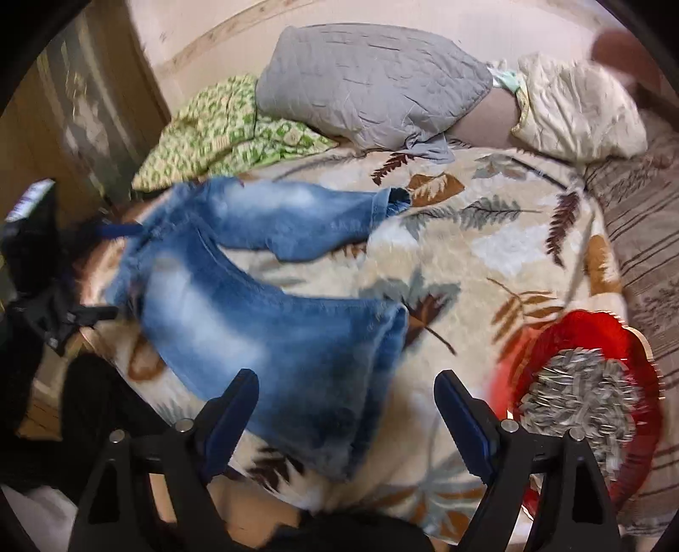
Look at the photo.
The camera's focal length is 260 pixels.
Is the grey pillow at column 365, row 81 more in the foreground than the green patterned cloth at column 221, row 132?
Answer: Yes.
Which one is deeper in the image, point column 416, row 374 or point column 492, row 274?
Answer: Point column 492, row 274.
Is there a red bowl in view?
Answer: Yes, there is a red bowl on the right.
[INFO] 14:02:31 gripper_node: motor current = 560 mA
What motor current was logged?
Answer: The logged motor current was 560 mA.
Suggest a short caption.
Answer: Jeans laid out on a leafy bedspread
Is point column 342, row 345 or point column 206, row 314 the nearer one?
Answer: Point column 342, row 345.
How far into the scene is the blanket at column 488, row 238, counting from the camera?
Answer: 31.0 cm.
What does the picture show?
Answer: A pair of faded blue jeans lies on a leaf-patterned bedspread, with pillows and bundled cloth behind and a red bowl of seeds at the right, seen past dark gripper jaws.
